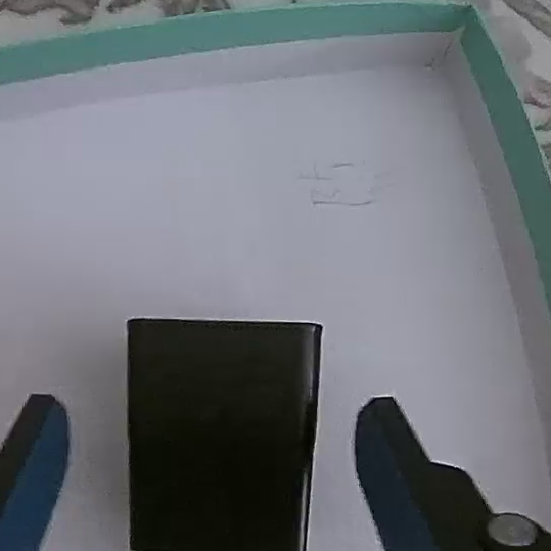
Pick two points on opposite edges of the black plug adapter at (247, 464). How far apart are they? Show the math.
Physical span: about 3.7 cm
Edges: (129, 462), (312, 466)
Span in the image = sqrt((312 - 129)^2 + (466 - 462)^2) = 183 px
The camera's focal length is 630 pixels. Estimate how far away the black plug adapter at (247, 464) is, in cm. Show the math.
Depth = focal length * physical span / span in the image = 630 * 3.7 / 183 = 12.7 cm
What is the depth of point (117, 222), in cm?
17.0
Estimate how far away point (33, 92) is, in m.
0.17
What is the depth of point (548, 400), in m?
0.15
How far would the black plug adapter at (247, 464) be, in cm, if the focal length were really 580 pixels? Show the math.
Depth = focal length * physical span / span in the image = 580 * 3.7 / 183 = 11.7 cm
